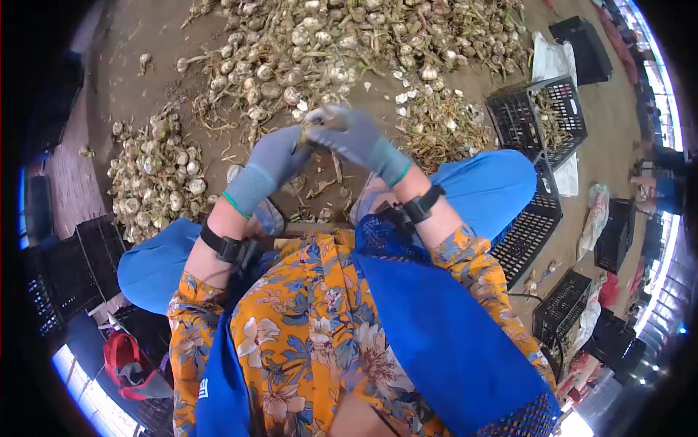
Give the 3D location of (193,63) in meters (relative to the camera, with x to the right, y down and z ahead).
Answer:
(-0.599, -0.523, 0.489)

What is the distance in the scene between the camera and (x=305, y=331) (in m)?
0.18

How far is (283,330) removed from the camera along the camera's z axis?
167 mm

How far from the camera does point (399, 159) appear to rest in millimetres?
308

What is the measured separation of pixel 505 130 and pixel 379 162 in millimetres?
682

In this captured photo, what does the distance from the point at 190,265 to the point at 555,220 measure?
103.1 cm

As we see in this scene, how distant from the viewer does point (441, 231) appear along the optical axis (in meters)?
0.32

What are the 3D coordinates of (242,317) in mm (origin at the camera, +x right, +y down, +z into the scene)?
(-114, 101, 173)

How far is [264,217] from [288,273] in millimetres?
378

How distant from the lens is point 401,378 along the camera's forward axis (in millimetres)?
138

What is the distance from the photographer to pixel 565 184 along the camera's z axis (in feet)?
2.52

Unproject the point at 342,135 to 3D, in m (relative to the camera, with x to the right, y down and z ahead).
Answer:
(-0.027, -0.102, 0.290)

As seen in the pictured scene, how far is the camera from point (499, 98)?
62.1 centimetres

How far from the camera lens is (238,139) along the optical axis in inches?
23.53

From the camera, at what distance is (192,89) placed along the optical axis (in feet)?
1.70

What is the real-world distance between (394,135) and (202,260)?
0.61 m

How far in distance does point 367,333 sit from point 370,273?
5.4cm
